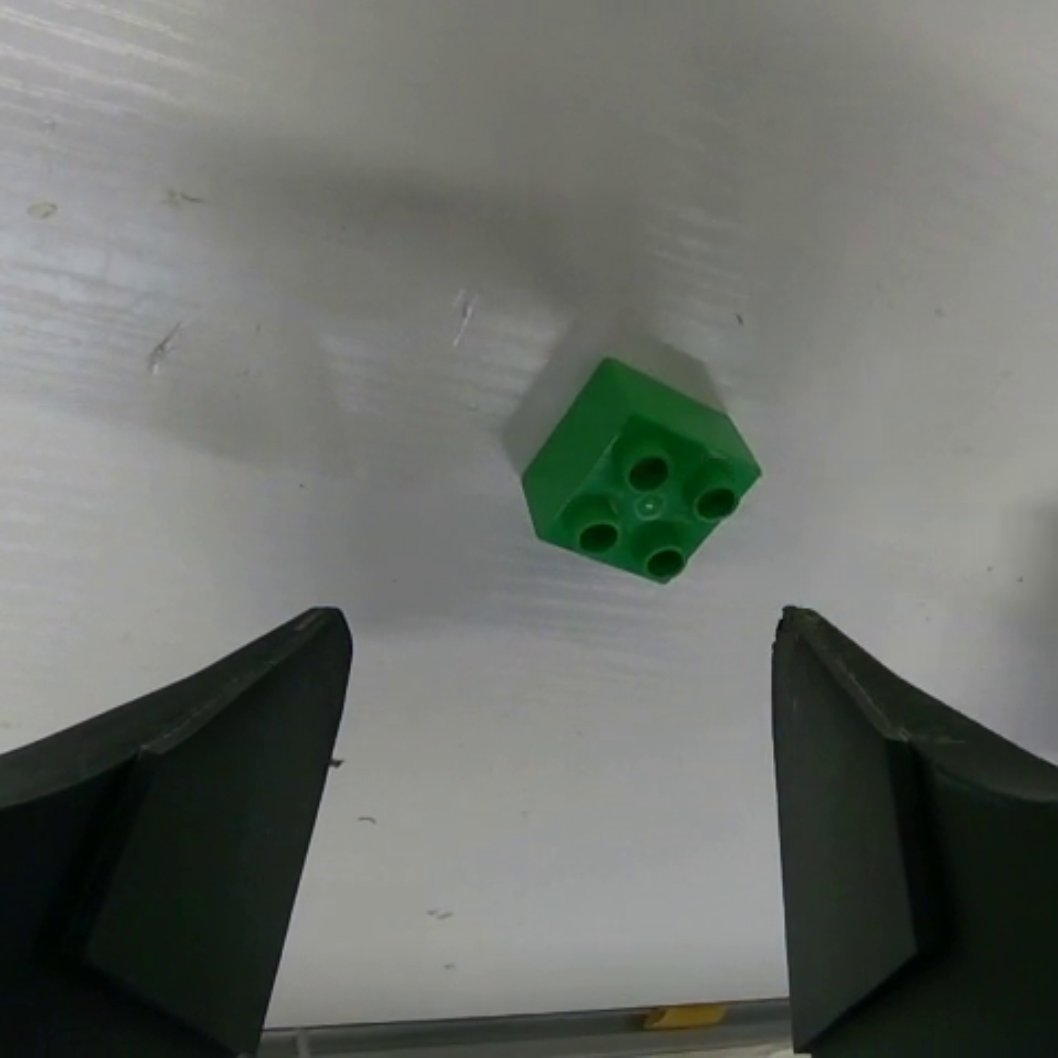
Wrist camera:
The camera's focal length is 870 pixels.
Does a 1cm opening suffice to grasp the dark green lego across its width? Yes or no?
=> No.
